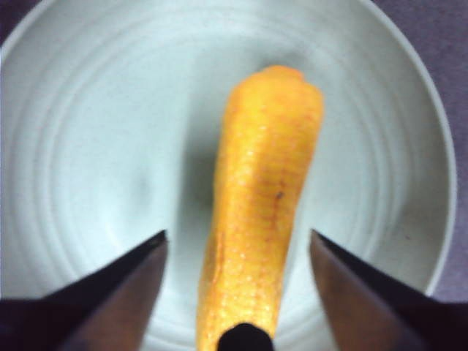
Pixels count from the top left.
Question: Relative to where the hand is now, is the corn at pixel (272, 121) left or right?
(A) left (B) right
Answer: (B)

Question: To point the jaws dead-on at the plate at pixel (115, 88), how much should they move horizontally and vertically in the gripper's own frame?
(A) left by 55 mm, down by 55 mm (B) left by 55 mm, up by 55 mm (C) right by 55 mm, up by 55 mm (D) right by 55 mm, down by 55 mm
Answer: (B)

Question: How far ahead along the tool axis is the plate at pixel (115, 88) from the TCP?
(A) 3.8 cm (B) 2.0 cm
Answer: (A)

